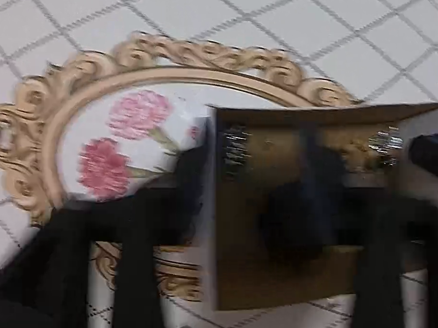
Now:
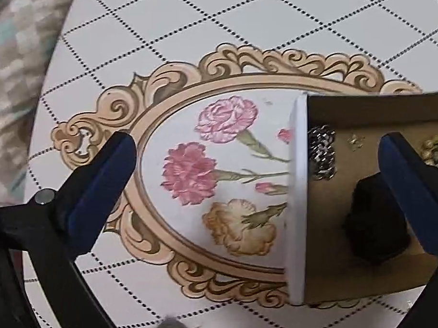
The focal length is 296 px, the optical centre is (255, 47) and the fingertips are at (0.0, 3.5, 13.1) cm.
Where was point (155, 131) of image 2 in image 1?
[70, 125]
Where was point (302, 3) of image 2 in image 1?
out of view
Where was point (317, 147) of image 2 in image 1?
[229, 150]
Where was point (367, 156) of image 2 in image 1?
[281, 159]
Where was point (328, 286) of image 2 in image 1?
[242, 292]
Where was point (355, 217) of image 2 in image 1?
[266, 223]
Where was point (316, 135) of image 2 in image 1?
[228, 138]
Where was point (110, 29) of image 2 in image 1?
[27, 12]
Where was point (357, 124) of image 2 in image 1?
[273, 124]
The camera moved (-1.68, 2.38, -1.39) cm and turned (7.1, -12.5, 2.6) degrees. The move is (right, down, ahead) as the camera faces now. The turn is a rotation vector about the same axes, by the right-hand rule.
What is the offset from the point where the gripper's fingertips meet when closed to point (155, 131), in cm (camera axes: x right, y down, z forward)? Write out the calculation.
Match in image 1: (70, 125)
Lens distortion: too large to triangulate
Estimated depth ≈ 22.4 cm
Right of the camera ≈ -8.1 cm
Down from the camera ≈ 6.8 cm
Offset = (right, down, depth) - fingertips = (-8.1, 6.8, 22.4) - (0.0, 3.5, 13.1) = (-8.1, 3.3, 9.3) cm
If I closed now, would that point be between the fingertips? no
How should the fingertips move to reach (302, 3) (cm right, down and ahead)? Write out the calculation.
Match in image 1: out of view, so can't triangulate
Estimated depth ≈ 27.8 cm
Right of the camera ≈ 4.6 cm
Down from the camera ≈ -4.2 cm
Offset = (right, down, depth) - fingertips = (4.6, -4.2, 27.8) - (0.0, 3.5, 13.1) = (4.6, -7.7, 14.7) cm
If I closed now, would that point be between the fingertips? no
